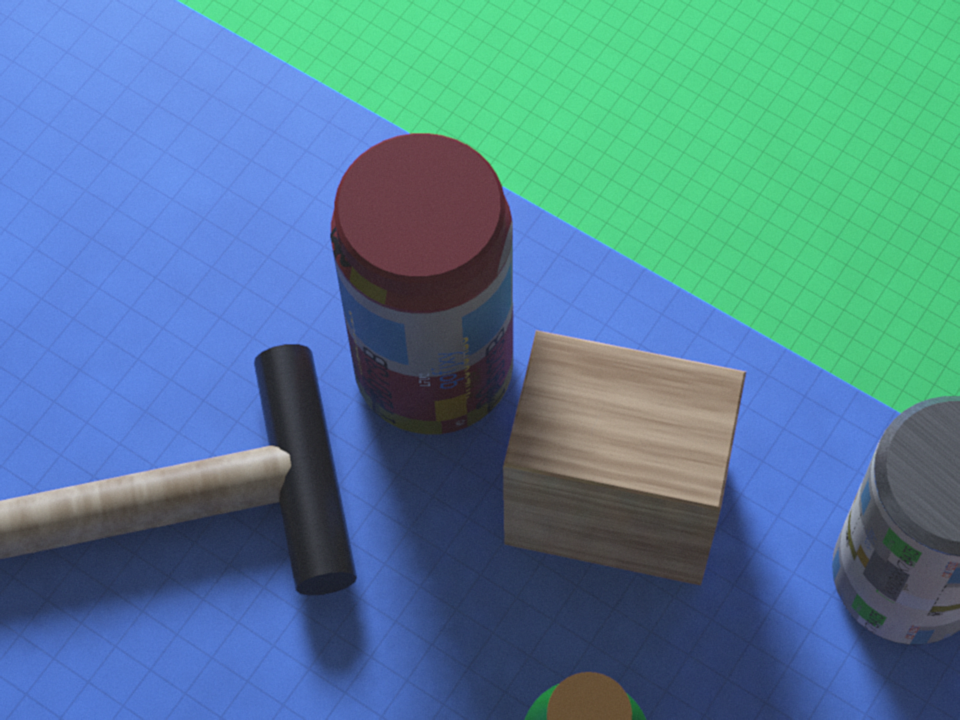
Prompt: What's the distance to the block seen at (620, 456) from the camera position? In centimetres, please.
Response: Approximately 80.3 centimetres.

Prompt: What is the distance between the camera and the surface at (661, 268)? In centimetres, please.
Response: Approximately 185.8 centimetres.

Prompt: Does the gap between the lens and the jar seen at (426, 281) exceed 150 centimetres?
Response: No.

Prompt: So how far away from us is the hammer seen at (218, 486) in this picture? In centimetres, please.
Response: Approximately 87.6 centimetres.

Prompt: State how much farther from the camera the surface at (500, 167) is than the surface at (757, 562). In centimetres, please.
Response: Approximately 102.3 centimetres.

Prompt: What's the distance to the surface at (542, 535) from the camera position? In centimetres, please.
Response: Approximately 86.6 centimetres.

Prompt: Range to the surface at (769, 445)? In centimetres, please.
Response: Approximately 90.6 centimetres.

